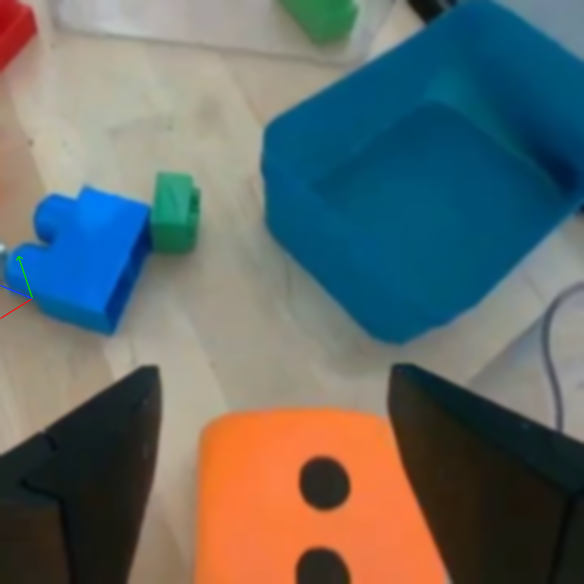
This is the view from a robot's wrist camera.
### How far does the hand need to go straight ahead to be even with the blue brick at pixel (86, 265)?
0.145 m

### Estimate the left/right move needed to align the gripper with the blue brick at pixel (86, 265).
left 0.077 m

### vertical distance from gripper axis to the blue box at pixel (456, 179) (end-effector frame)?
up 0.007 m

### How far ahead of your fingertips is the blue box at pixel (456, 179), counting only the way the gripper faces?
0.240 m

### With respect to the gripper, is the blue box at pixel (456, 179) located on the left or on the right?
right

